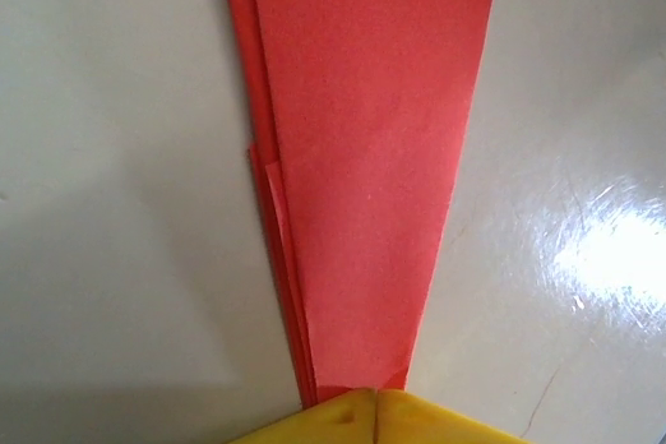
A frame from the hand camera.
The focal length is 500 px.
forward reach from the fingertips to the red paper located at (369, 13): 1.2 centimeters.
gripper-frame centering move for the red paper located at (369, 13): Left 0.1 centimeters, up 6.9 centimeters.
